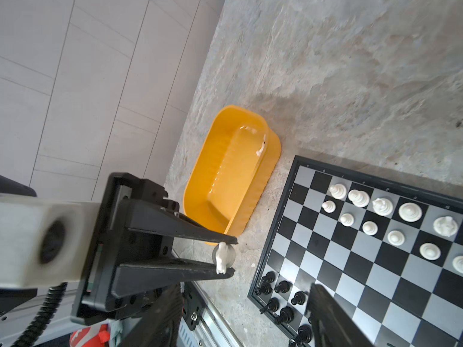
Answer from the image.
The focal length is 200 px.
how far till the fingertips are even with the yellow tray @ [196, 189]
Measure in centimetres. Leave out the unit.
Answer:
35.7
gripper to the yellow tray: go left or go right?
Answer:
left
